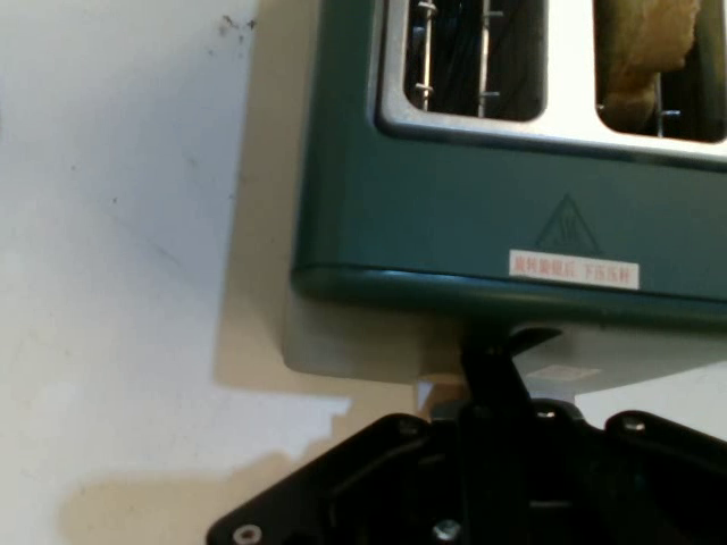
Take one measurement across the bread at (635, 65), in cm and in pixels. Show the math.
Real size ≈ 1.9 cm
Endpoints: (598, 65), (683, 65)
Size in pixels = 683 − 598 = 85 px
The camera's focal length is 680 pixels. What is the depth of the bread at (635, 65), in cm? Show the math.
Depth = focal length × real size / size in pixels = 680 × 1.9 / 85 = 15.2 cm
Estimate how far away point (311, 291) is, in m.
0.16
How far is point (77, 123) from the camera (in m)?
0.33
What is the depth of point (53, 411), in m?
0.29
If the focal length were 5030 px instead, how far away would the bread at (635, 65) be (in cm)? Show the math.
Depth = focal length × real size / size in pixels = 5030 × 1.9 / 85 = 112.4 cm
